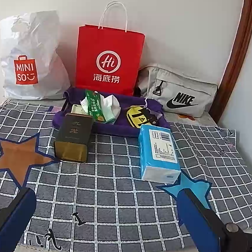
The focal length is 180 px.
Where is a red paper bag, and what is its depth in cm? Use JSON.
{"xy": [109, 59], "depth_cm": 59.1}
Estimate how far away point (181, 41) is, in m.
0.653
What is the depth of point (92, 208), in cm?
34.5
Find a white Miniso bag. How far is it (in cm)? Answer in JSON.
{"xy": [30, 59], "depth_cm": 49.0}
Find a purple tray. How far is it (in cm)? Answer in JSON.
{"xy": [130, 128], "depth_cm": 51.6}
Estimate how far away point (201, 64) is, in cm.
72.1
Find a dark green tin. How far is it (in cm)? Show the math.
Position in the image: (73, 137)
Opposite edges: (57, 134), (89, 140)
Size in pixels = √((89 - 57)² + (140 - 134)²) = 33 px
Physical size ≈ 7.7 cm
Distance from the camera = focal length × physical size / size in pixels = 180 × 7.7 / 33 = 42.0 cm
